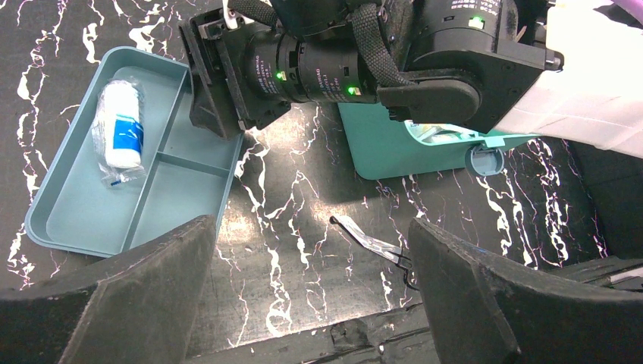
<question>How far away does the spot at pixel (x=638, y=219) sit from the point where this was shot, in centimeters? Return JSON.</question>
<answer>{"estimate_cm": 50}</answer>
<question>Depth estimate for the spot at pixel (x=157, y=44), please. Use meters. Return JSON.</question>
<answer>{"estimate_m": 0.39}</answer>
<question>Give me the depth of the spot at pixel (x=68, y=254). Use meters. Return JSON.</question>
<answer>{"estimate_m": 0.30}</answer>
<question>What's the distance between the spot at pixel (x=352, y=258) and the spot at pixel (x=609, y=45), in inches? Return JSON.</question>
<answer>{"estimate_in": 11}</answer>
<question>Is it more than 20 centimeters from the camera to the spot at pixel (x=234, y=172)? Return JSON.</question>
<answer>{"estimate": true}</answer>
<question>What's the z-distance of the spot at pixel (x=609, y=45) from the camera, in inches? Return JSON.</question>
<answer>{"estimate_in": 7}</answer>
